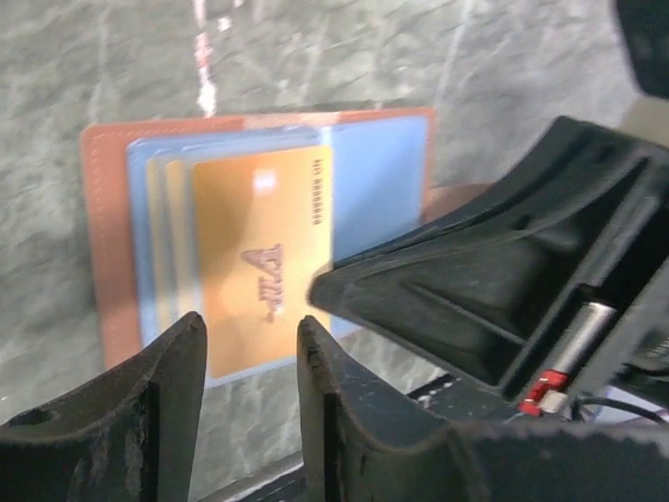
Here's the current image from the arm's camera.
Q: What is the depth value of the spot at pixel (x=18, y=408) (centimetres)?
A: roughly 15.7 cm
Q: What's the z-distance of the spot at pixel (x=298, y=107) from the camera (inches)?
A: roughly 7.9 in
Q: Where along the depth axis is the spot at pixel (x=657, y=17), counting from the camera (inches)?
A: roughly 7.4 in
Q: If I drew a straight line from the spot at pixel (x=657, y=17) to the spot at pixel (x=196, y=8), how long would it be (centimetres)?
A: roughly 15.5 cm
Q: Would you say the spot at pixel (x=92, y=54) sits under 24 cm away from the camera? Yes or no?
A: yes
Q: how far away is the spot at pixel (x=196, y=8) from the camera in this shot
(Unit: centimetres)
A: roughly 16.4 cm
